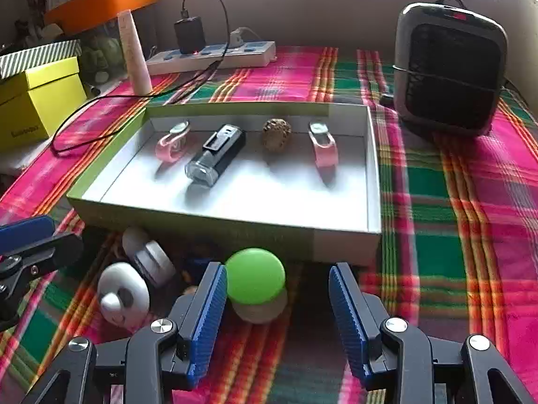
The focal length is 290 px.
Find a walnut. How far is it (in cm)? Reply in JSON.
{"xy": [277, 134], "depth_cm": 24.5}
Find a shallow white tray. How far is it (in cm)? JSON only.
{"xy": [226, 223], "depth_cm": 16.8}
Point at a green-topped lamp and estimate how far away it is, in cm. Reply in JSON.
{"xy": [254, 277], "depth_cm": 14.5}
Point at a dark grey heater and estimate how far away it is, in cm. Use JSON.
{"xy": [448, 70], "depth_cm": 21.9}
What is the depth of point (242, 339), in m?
0.15
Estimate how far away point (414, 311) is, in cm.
14.8
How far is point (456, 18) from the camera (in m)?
0.19
